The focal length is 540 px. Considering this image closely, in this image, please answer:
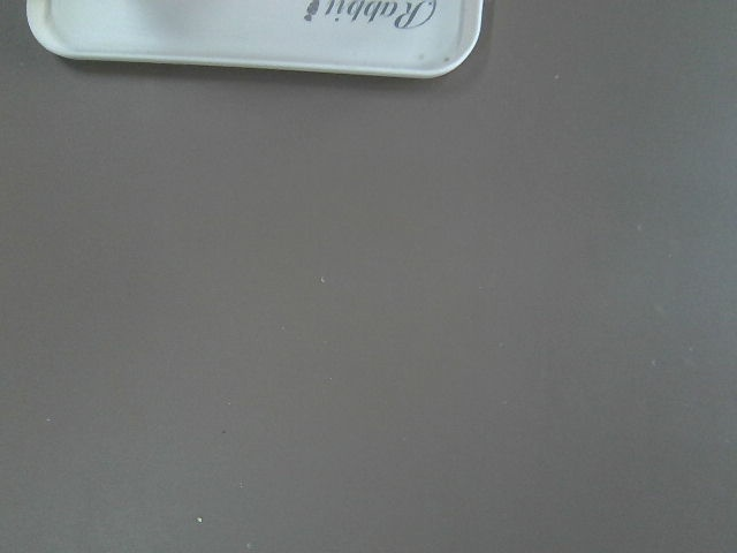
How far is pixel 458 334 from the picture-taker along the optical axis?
35.4 cm

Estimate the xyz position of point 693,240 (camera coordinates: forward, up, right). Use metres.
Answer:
(0.347, 0.026, 0.211)

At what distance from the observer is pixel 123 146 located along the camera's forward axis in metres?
0.371

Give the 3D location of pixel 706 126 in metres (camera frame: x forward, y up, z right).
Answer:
(0.349, 0.100, 0.221)

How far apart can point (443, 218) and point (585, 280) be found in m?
0.101

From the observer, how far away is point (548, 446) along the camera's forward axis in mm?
349

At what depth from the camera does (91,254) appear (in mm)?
370

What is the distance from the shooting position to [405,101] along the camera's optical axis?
36.0 cm

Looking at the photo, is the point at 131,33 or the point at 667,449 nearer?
the point at 667,449

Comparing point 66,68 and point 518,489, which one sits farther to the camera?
point 66,68

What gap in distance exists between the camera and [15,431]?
36.9cm

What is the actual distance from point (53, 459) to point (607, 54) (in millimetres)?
463

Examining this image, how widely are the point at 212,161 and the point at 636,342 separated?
30.6 centimetres

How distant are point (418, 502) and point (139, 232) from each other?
0.262 meters

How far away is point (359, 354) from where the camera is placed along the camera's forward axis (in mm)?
358

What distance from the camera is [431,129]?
0.359m

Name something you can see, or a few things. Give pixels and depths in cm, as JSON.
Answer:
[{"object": "white tray", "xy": [253, 33], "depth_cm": 36.3}]
